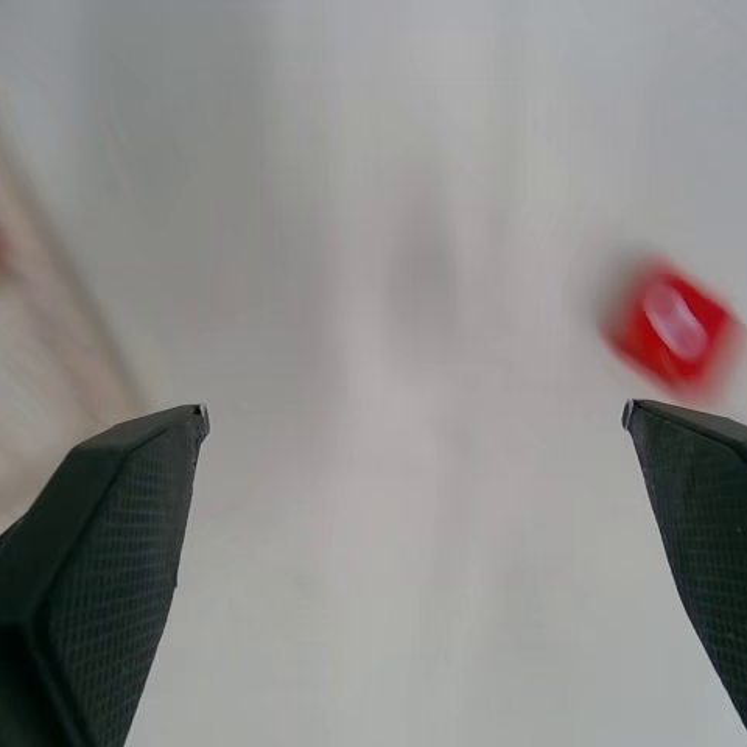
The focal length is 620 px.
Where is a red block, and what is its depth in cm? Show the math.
Position in the image: (674, 330)
Opposite edges: (629, 299), (723, 364)
Span in pixels = sqrt((723 - 629)**2 + (364 - 299)**2) = 114 px
True span ~ 3.4 cm
Distance = focal length * true span / span in pixels = 620 * 3.4 / 114 = 18.5 cm
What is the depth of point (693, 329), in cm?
18.8
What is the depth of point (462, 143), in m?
0.203
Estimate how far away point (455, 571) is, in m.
0.164
